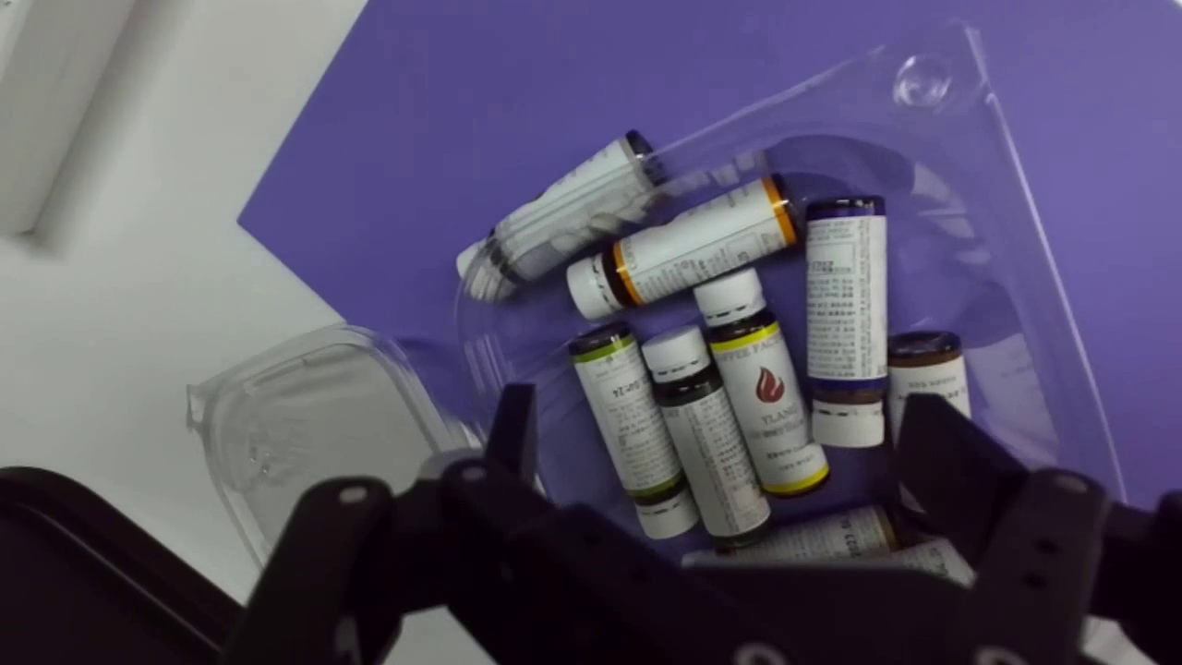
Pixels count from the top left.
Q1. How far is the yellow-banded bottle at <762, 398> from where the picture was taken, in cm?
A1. 22.4 centimetres

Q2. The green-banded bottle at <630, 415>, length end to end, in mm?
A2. 81 millimetres

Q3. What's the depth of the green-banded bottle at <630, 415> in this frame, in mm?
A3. 237 millimetres

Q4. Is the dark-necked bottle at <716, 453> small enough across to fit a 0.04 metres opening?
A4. yes

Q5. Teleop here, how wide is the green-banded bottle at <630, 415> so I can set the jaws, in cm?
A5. 2.2 centimetres

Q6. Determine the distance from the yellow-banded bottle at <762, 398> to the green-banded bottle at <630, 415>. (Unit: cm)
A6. 4.6 centimetres

